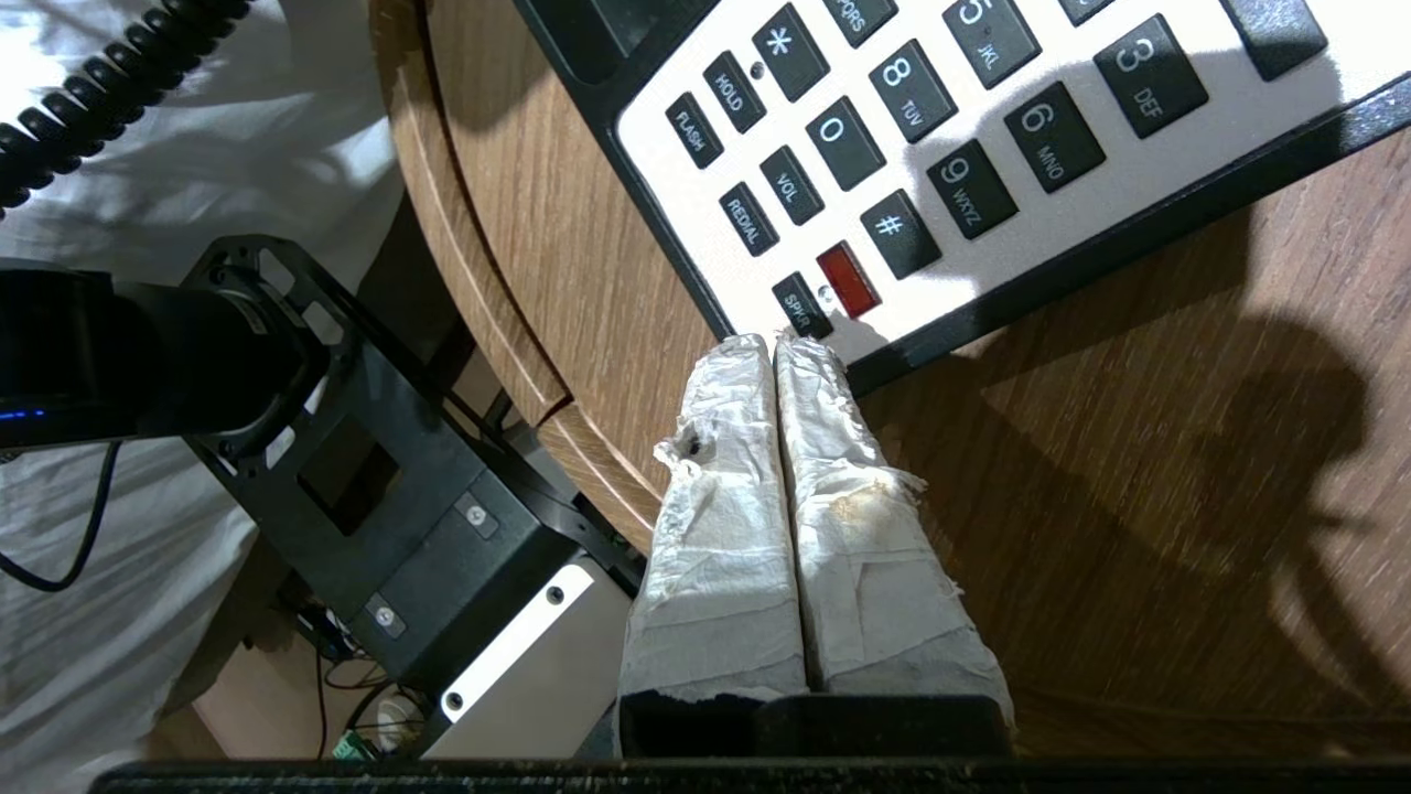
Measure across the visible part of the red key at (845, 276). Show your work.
True size ≈ 1.5 cm
Endpoints: (829, 249), (866, 311)
Apparent size = sqrt((866 - 829)^2 + (311 - 249)^2) = 72 px
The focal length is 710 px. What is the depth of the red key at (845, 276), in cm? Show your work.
Distance from the camera = focal length * true size / apparent size = 710 * 1.5 / 72 = 14.8 cm
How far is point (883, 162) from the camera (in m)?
0.132
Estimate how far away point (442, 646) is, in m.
0.432
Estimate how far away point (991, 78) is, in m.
0.118
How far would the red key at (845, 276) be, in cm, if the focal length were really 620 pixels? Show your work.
Distance from the camera = focal length * true size / apparent size = 620 * 1.5 / 72 = 12.9 cm
